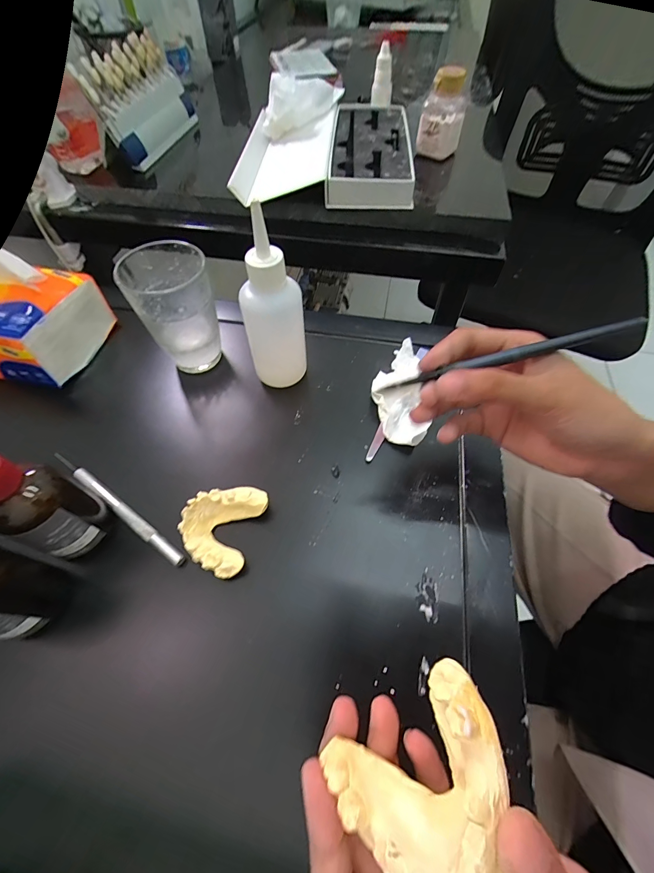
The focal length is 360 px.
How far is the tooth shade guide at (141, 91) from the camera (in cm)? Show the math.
Endpoints: (91, 49), (157, 162)
Real size: about 15.5 cm
Apparent size = sqrt((157 - 91)^2 + (162 - 49)^2) = 131 px
Distance = focal length * real size / apparent size = 360 * 15.5 / 131 = 42.6 cm
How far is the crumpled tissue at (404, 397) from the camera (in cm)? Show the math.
Endpoints: (402, 342), (419, 443)
Real size: about 8.9 cm
Apparent size = sqrt((419 - 402)^2 + (443 - 342)^2) = 102 px
Distance = focal length * real size / apparent size = 360 * 8.9 / 102 = 31.4 cm
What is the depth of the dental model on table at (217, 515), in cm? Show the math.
Endpoints: (225, 489), (225, 580)
Real size: about 6.3 cm
Apparent size = 580 - 489 = 91 px
Distance = focal length * real size / apparent size = 360 * 6.3 / 91 = 24.9 cm
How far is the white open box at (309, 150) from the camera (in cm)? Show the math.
Endpoints: (228, 180), (414, 180)
Real size: about 21.6 cm
Apparent size = 414 - 228 = 186 px
Distance = focal length * real size / apparent size = 360 * 21.6 / 186 = 41.8 cm
